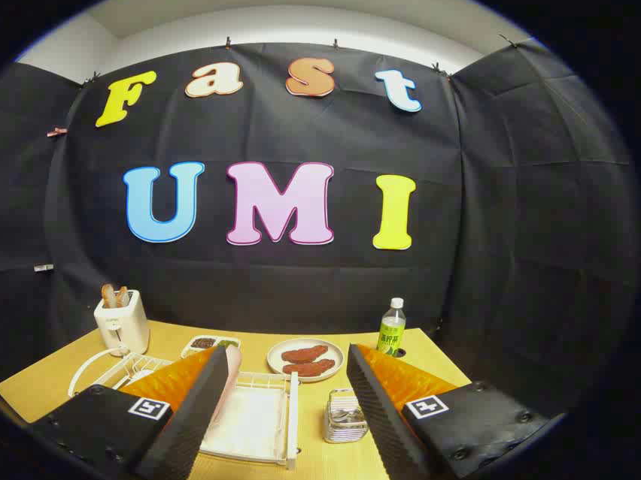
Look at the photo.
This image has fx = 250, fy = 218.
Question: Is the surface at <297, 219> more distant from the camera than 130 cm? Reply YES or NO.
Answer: NO.

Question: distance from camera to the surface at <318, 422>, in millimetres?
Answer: ~347 mm.

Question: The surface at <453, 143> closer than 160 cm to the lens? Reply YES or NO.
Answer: YES.

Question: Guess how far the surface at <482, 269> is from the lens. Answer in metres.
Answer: ~0.824 m.

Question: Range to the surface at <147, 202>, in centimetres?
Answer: ~67.7 cm.

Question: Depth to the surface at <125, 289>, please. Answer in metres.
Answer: ~0.541 m.

